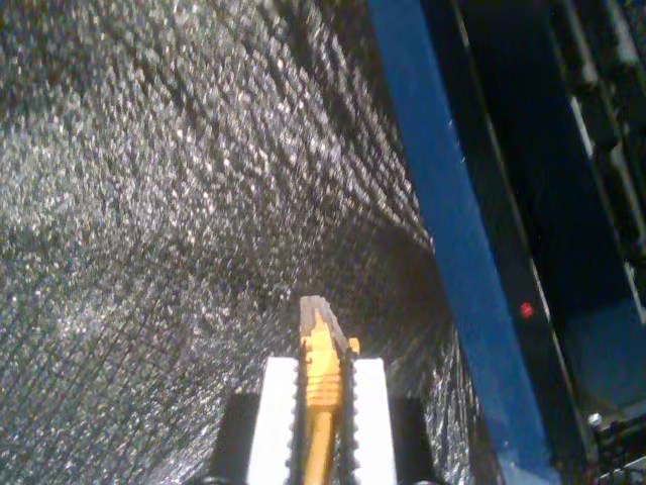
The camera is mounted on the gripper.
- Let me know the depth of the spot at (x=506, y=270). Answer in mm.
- 492 mm from the camera.
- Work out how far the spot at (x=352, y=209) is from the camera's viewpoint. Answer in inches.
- That's 17.0 in.
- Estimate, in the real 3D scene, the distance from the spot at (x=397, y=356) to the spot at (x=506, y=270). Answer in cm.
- Around 13.1 cm.
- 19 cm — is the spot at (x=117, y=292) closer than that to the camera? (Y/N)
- N
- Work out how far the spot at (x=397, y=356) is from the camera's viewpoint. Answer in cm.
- Approximately 42.0 cm.
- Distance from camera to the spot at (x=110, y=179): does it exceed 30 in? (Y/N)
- N
